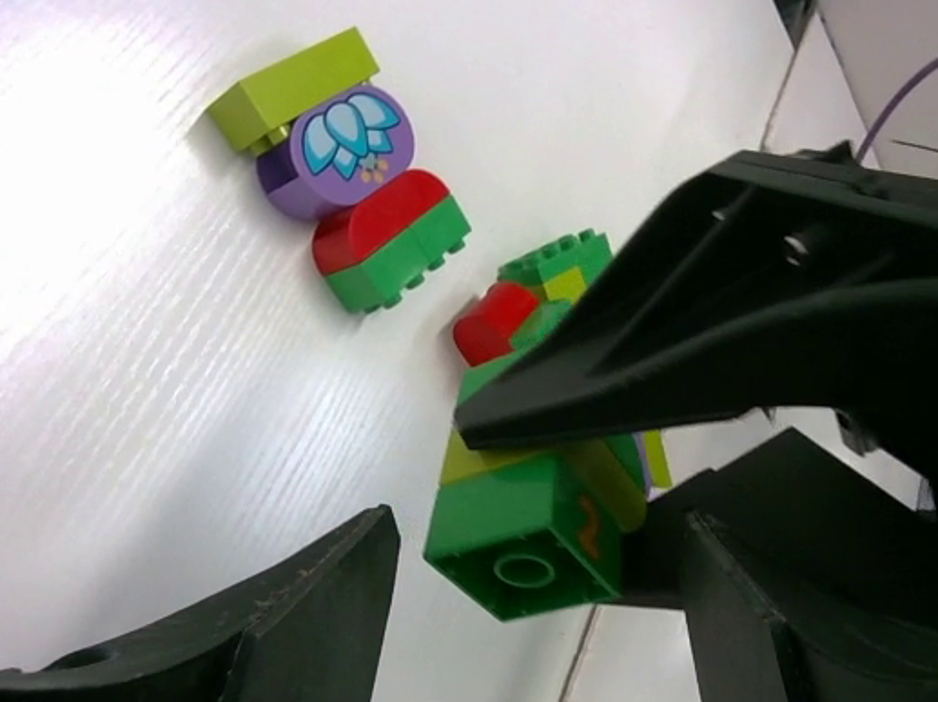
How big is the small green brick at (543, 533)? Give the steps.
Physical size ≈ 4.4 cm
Endpoints: (425, 557), (612, 520)
Apparent size = √((612 - 425)² + (557 - 520)²) = 191 px
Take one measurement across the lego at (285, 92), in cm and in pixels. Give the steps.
Physical size ≈ 6.9 cm
Endpoints: (225, 135), (362, 39)
Apparent size = √((362 - 225)² + (135 - 39)²) = 167 px
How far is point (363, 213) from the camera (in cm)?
29.4
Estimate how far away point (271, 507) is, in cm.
29.4
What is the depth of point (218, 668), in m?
0.076
